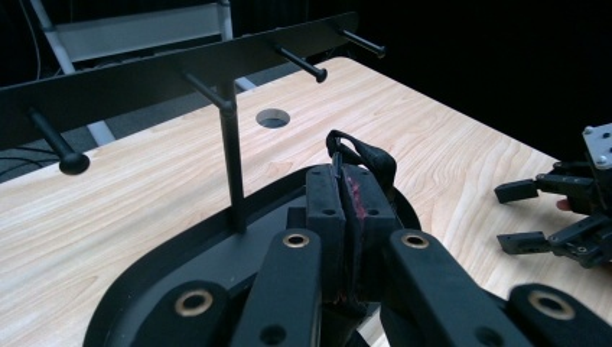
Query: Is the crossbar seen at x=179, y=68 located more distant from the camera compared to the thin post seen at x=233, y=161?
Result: no
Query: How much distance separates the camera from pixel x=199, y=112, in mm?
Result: 454 mm
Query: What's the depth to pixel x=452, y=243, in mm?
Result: 324 mm
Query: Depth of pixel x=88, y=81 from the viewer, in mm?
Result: 132 mm
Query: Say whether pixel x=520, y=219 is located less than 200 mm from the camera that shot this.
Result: no
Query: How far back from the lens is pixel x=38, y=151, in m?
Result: 1.247 m
